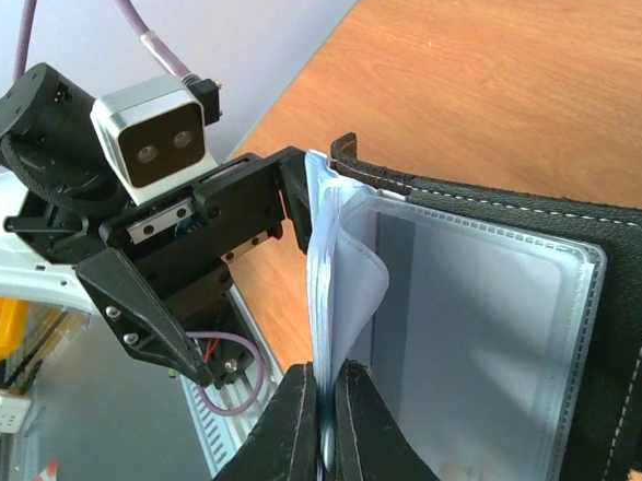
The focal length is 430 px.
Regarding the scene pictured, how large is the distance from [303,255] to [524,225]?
415 millimetres

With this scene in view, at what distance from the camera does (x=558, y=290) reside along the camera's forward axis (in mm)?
100

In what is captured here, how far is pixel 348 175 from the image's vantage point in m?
0.130

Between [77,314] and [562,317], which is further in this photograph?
[77,314]

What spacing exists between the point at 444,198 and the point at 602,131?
32.6 centimetres

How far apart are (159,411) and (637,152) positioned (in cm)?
58.8

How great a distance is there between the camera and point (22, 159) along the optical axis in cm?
24.5

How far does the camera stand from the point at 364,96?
560 mm

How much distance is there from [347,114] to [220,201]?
0.369 m

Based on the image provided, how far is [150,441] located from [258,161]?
0.457 m

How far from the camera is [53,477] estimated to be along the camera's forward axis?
651 mm

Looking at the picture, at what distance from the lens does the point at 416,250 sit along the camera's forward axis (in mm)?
119

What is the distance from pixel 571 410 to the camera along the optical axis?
0.107 metres

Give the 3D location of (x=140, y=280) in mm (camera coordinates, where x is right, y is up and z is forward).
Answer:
(-83, -18, 197)

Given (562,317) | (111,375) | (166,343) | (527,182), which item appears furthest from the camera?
(111,375)

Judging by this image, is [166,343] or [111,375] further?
[111,375]

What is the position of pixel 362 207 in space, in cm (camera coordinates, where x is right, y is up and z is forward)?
(1.2, 0.9, 12.1)

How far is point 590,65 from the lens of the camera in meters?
0.383

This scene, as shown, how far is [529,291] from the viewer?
0.104 m

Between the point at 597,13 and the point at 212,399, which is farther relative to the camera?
the point at 212,399

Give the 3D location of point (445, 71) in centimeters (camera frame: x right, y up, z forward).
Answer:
(14.4, 19.5, 48.9)

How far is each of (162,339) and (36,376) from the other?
822 mm

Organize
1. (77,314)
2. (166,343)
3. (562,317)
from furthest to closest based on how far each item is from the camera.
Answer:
(77,314) → (166,343) → (562,317)
